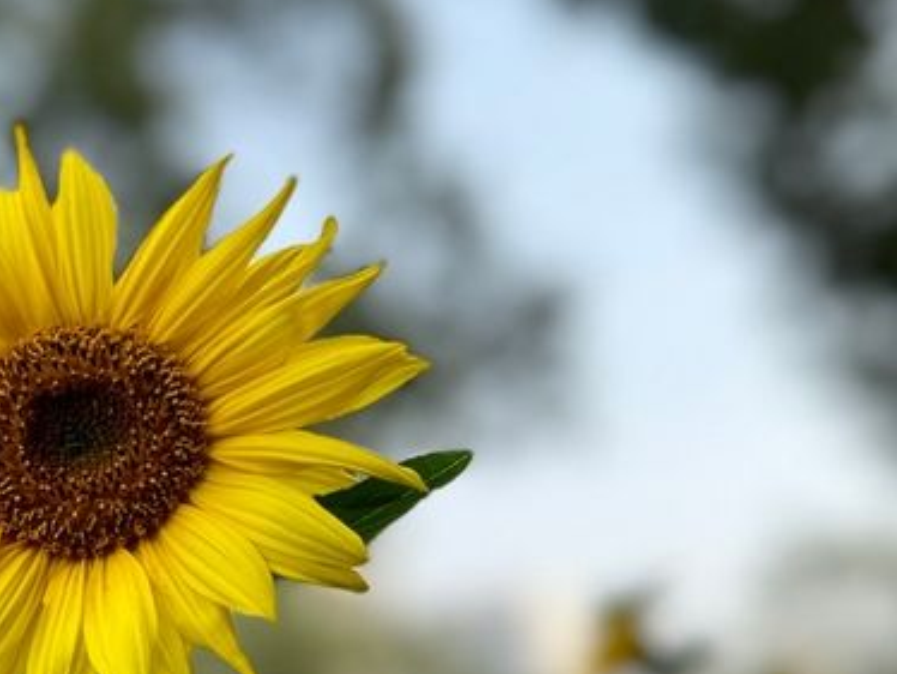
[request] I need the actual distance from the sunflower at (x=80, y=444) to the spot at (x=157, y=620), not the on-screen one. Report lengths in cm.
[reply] 3.9 cm
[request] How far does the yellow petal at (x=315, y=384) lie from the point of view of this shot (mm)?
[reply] 613 mm
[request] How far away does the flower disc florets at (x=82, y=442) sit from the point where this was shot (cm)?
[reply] 62.3 cm
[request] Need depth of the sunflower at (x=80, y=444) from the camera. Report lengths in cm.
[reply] 62.4 cm
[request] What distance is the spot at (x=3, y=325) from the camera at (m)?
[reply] 0.631 m
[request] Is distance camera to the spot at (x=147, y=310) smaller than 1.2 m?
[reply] yes
